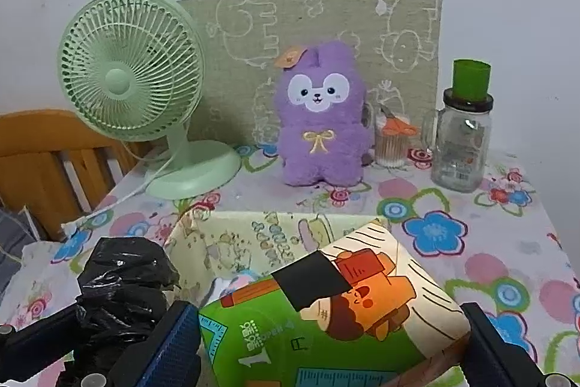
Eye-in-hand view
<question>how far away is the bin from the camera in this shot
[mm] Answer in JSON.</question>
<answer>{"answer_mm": 346}</answer>
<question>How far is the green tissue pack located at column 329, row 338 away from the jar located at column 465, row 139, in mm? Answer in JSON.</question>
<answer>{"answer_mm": 446}</answer>
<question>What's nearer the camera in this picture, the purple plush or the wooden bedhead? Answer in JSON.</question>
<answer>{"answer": "purple plush"}</answer>
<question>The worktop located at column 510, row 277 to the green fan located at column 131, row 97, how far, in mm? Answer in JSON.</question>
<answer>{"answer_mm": 507}</answer>
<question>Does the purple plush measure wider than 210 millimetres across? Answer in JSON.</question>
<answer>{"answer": false}</answer>
